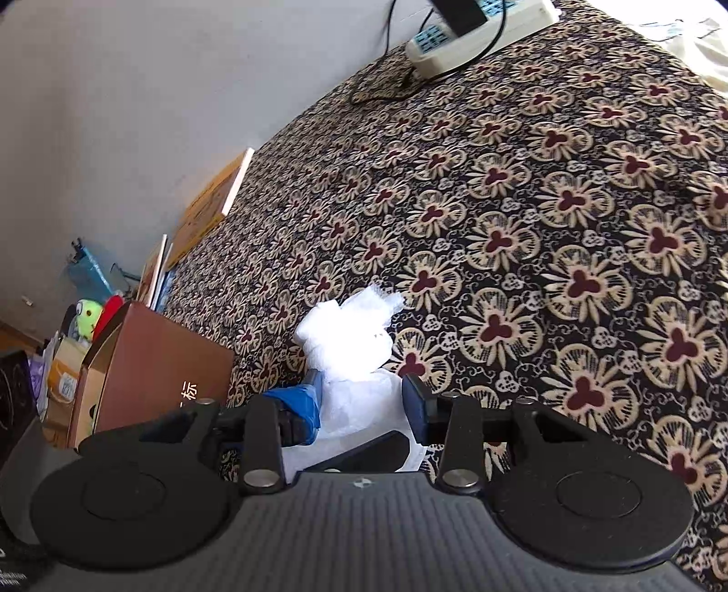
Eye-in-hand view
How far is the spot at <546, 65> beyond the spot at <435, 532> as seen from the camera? The gap is 15.8 cm.
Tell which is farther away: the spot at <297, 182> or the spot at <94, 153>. I'd go with the spot at <94, 153>.
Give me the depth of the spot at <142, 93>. Estimated at 44.1 cm.
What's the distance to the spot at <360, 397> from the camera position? Close to 13.0 cm.
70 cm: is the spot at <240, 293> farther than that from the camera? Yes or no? No
